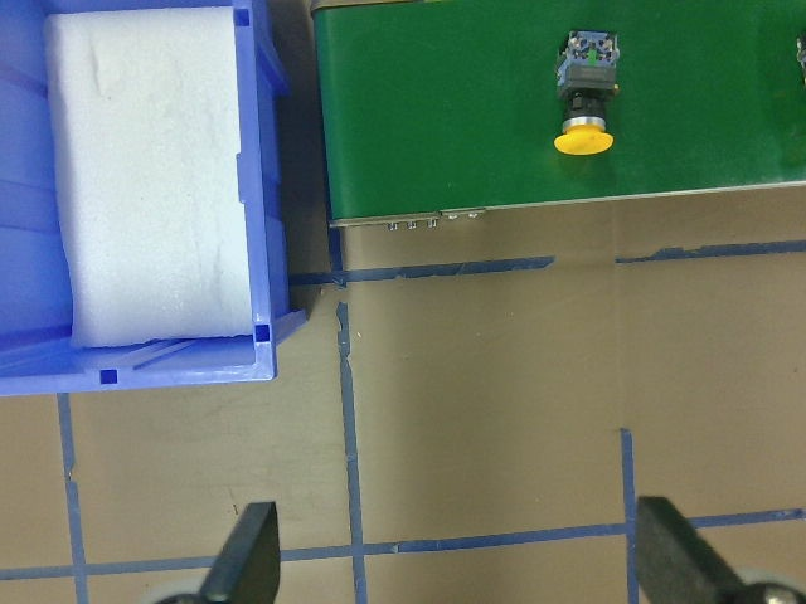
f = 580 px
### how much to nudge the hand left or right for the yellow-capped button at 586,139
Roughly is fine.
11 cm right

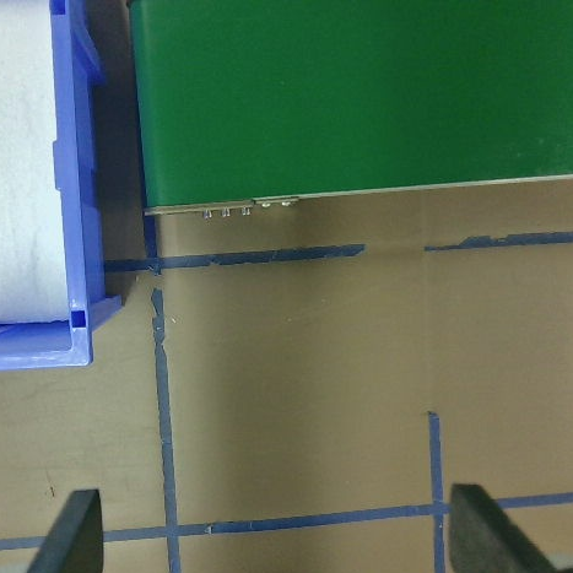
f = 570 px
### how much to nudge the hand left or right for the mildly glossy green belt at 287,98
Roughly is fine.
3 cm right

